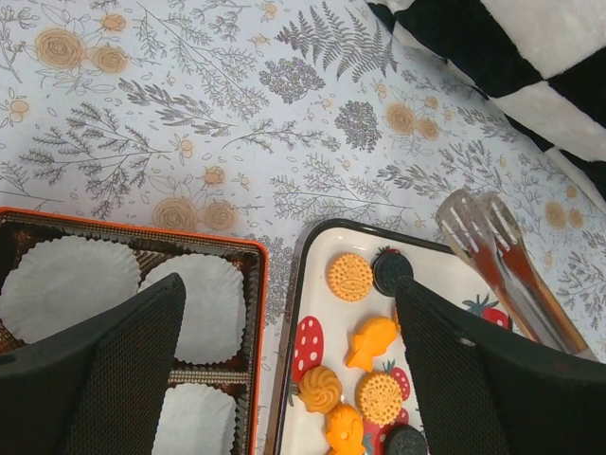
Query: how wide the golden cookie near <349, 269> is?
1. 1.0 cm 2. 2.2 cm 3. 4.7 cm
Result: 3.
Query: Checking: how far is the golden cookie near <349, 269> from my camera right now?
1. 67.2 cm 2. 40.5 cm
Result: 2.
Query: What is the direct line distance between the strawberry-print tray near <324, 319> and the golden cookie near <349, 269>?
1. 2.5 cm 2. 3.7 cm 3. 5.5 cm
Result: 3.
